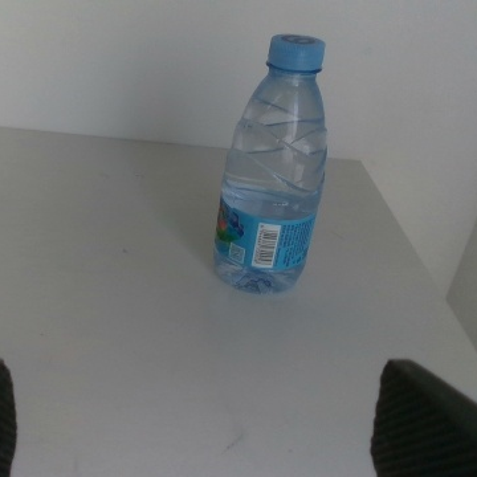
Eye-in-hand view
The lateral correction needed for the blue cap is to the right.
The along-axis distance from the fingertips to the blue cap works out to 25.9 centimeters.
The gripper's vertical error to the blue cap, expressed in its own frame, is 5.0 centimeters up.
